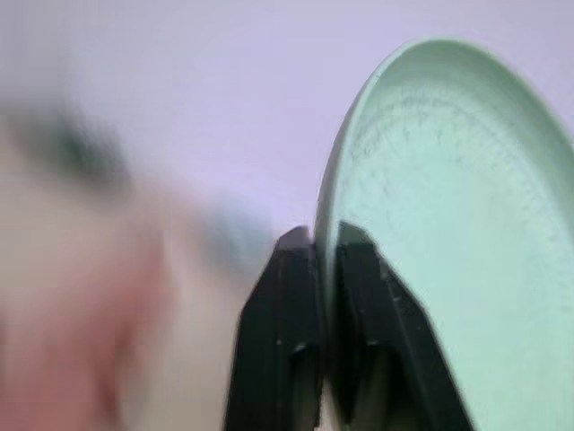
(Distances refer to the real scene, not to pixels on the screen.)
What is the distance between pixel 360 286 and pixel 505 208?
14.1 cm

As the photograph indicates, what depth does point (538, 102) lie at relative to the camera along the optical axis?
177mm

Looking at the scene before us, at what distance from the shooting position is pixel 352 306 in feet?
0.217

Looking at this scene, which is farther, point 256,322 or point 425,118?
point 425,118

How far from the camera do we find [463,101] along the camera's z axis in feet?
0.508

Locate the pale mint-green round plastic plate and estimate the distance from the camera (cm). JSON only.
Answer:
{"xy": [447, 224], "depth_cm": 14.3}

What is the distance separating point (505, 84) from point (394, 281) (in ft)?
0.480

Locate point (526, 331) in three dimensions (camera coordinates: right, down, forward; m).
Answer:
(0.111, 0.053, 0.159)

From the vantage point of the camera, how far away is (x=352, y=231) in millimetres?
83

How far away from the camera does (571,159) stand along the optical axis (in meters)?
0.184

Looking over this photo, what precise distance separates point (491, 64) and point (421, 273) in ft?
0.332

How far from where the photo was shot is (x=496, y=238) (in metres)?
0.166

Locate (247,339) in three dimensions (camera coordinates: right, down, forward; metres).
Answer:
(-0.006, 0.022, 0.062)

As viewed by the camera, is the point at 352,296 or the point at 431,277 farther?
the point at 431,277

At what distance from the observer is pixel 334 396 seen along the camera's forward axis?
72 millimetres

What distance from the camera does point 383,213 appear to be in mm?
128

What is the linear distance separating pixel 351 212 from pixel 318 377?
0.222ft

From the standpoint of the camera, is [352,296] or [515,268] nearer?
[352,296]
